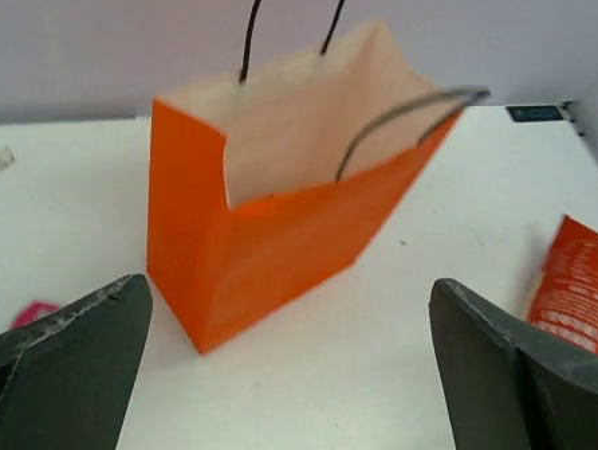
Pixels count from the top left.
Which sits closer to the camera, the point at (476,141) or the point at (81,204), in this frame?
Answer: The point at (81,204).
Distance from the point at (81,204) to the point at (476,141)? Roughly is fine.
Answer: 553 millimeters.
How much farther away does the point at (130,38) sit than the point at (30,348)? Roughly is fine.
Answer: 474 millimeters.
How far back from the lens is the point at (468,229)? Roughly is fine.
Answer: 688 millimeters.
